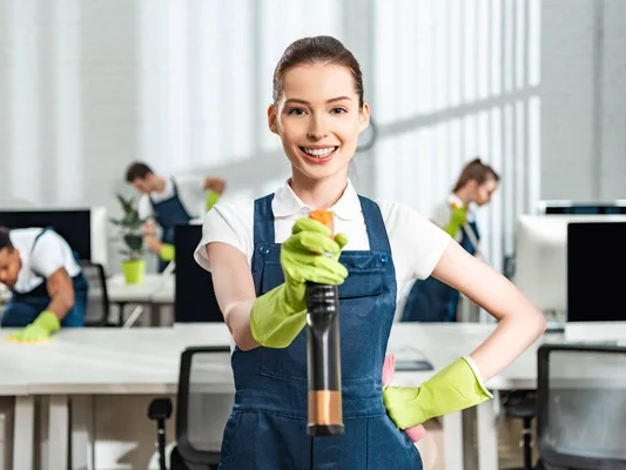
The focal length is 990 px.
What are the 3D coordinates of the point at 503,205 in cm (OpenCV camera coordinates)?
(142, -22, 744)

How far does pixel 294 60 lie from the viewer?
1.32 meters

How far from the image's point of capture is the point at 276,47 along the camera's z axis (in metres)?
7.45

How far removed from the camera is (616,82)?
7.46 metres

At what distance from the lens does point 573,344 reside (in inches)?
105

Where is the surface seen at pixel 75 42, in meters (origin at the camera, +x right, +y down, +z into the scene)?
(-1.78, -1.44, 7.42)

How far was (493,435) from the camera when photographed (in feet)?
9.98

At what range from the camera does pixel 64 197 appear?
24.4 ft

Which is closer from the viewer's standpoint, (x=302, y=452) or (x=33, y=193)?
(x=302, y=452)

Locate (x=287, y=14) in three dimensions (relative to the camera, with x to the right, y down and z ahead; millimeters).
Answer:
(-193, -1648, 7416)

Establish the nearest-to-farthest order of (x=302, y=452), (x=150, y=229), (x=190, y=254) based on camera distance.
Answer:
(x=302, y=452) < (x=190, y=254) < (x=150, y=229)

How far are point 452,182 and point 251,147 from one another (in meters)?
1.53

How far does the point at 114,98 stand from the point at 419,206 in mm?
2432

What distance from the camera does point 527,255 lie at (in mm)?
3805

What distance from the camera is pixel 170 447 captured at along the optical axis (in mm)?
3491

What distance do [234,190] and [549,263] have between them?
4.02m

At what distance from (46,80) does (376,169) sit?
8.43ft

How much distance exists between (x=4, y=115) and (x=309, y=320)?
22.6 feet

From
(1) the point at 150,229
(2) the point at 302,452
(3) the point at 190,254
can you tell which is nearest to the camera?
(2) the point at 302,452

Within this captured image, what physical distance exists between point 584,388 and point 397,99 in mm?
4969

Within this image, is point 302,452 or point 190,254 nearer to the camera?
point 302,452

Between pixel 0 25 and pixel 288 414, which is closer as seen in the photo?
pixel 288 414

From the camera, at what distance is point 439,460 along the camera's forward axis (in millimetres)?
3024
